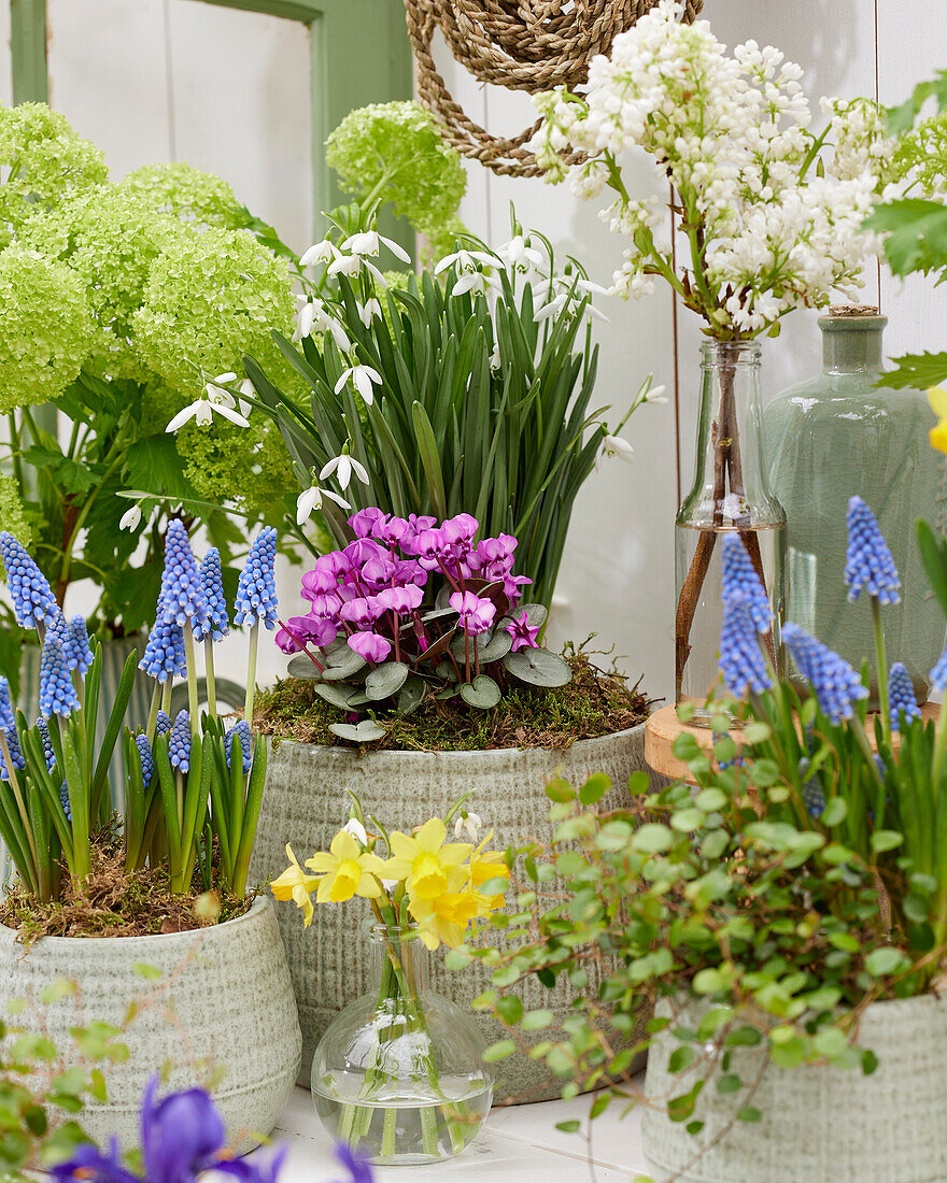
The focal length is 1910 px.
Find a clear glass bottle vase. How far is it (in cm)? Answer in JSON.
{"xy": [721, 515], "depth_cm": 126.4}
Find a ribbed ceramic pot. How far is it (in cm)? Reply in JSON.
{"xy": [406, 807], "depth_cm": 124.6}
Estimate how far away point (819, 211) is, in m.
1.17
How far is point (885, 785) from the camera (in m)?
1.02
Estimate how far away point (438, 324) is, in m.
1.35
